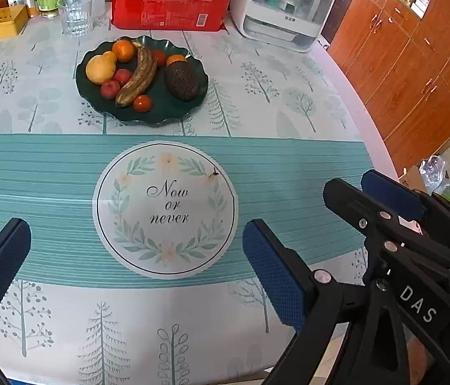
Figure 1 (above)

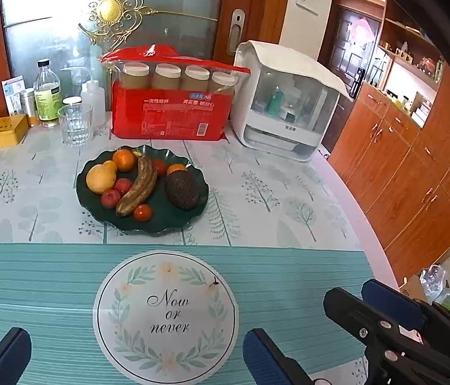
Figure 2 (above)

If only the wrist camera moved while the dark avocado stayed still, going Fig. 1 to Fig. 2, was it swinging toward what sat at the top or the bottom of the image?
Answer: the top
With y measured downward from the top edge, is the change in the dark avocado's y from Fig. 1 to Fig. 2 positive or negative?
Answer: positive
